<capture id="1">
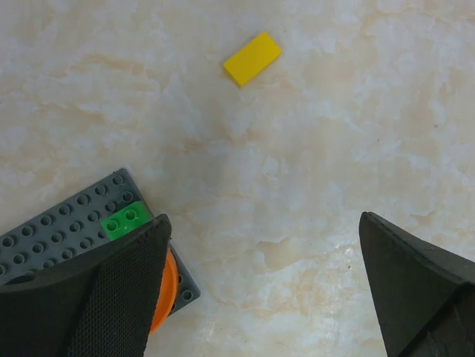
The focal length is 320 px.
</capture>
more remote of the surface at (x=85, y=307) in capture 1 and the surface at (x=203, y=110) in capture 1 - the surface at (x=203, y=110) in capture 1
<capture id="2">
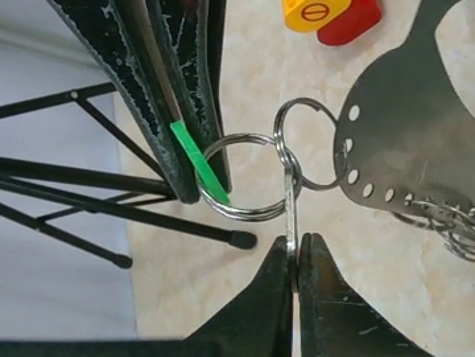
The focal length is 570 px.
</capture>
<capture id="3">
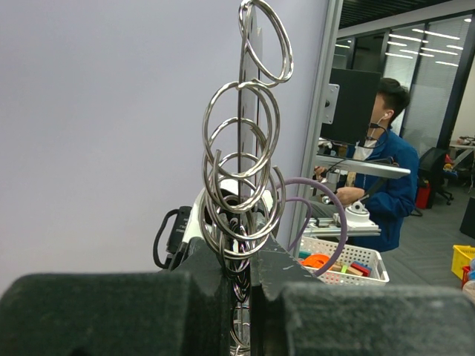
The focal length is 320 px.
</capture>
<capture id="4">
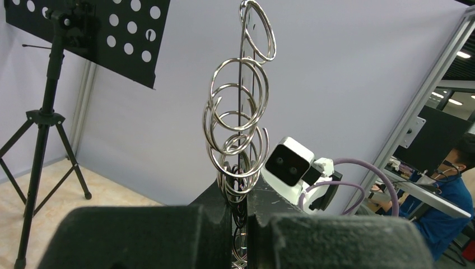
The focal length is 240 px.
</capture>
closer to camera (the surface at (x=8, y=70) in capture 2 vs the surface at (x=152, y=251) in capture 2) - the surface at (x=152, y=251) in capture 2
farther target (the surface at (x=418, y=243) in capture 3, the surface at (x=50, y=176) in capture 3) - the surface at (x=418, y=243) in capture 3
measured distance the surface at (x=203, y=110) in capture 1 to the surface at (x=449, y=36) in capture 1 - 26 centimetres
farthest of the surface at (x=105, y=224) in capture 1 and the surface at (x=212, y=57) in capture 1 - the surface at (x=212, y=57) in capture 1
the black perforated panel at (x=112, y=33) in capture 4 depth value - 50 centimetres
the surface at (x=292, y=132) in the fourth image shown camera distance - 80 centimetres
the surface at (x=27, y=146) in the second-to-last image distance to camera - 71 centimetres
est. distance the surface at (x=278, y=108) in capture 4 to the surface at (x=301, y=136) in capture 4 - 12 centimetres
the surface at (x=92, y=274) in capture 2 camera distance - 80 centimetres
